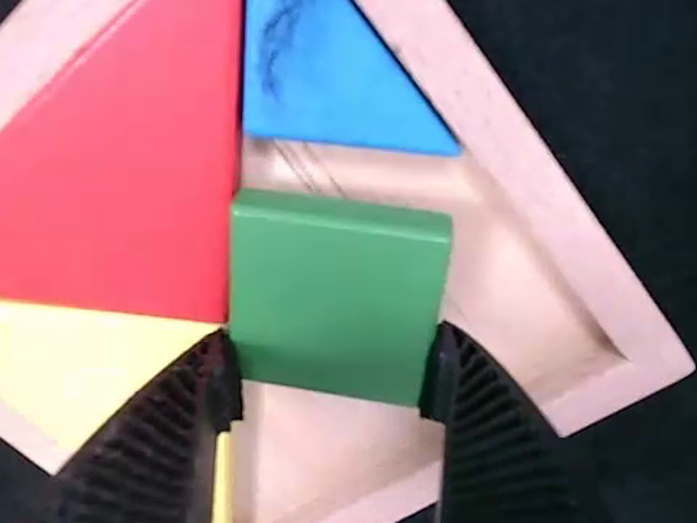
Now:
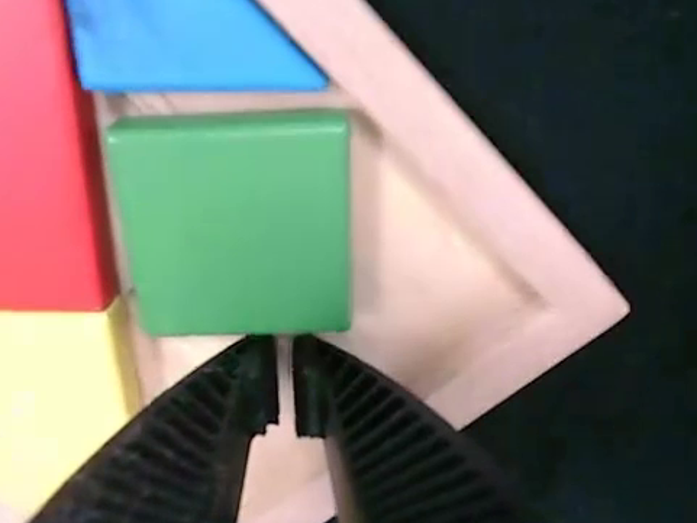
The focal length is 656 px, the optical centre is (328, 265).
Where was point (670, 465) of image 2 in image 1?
[695, 489]
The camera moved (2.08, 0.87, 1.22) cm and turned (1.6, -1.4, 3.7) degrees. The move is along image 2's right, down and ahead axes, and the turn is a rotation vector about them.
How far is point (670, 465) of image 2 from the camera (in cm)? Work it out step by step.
In image 1: (695, 489)
Lens distortion: small
Without the rotation = (695, 489) rotated by (-1.6, 1.4, -3.7) degrees = (735, 488)
Disparity in x = 735 - 670 = 65 px
Pixels from centre = 735 - 328 = 407 px
Depth = (focal length * move right - pixels from centre * move ahead) / disparity = (656 * 2.08 - 407 * 1.22) / 65 = (1364.48 - 496.54) / 65 = 867.94 / 65 = 13.4 cm
